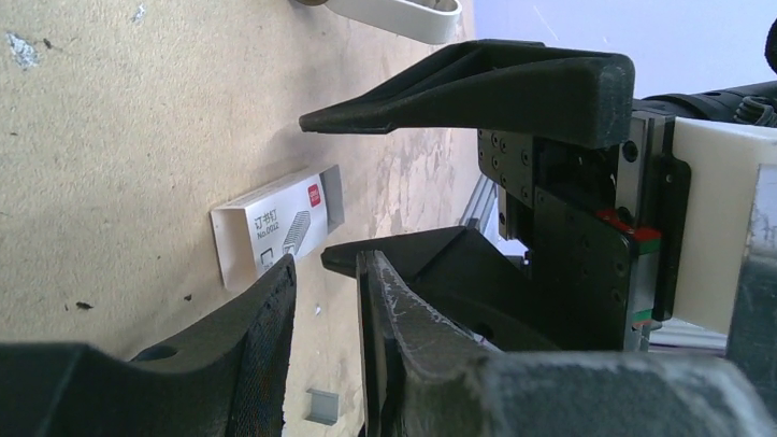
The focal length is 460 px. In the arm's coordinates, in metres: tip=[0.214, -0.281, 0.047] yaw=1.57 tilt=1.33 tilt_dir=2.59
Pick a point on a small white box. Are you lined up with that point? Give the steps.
Small white box: at (276, 222)
Where the gripper would land if lowered vertically: (239, 259)
Gap right in the image ≈ 0.011 m
Gap up in the image ≈ 0.014 m
Image right, in the arm's axes = (cos(yaw), sin(yaw)) = (cos(1.57), sin(1.57)) = (0.001, 1.000)
Image up, in the arm's axes = (-sin(yaw), cos(yaw)) = (-1.000, 0.001)
Move = gap right · image right + gap up · image up = 0.011 · (0.001, 1.000) + 0.014 · (-1.000, 0.001) = (-0.014, 0.011) m
Target = tip + move = (0.214, -0.281) + (-0.014, 0.011) = (0.200, -0.270) m
Distance to move = √((-0.014)² + 0.011²) = 0.018 m
Lined up (within 0.02 m)? 0.018 < 0.02, so yes
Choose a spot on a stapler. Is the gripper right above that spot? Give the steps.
Stapler: at (390, 3)
Where the gripper would land if lowered vertically: (239, 259)
Gap right in the image ≈ 0.037 m
Gap up in the image ≈ 0.106 m
Image right, in the arm's axes = (cos(yaw), sin(yaw)) = (cos(1.57), sin(1.57)) = (0.001, 1.000)
Image up, in the arm's axes = (-sin(yaw), cos(yaw)) = (-1.000, 0.001)
Move = gap right · image right + gap up · image up = 0.037 · (0.001, 1.000) + 0.106 · (-1.000, 0.001) = (-0.106, 0.037) m
Target = tip + move = (0.214, -0.281) + (-0.106, 0.037) = (0.108, -0.244) m
Distance to move = √((-0.106)² + 0.037²) = 0.112 m
Lined up (within 0.02 m)? 0.112 ≥ 0.02, so no
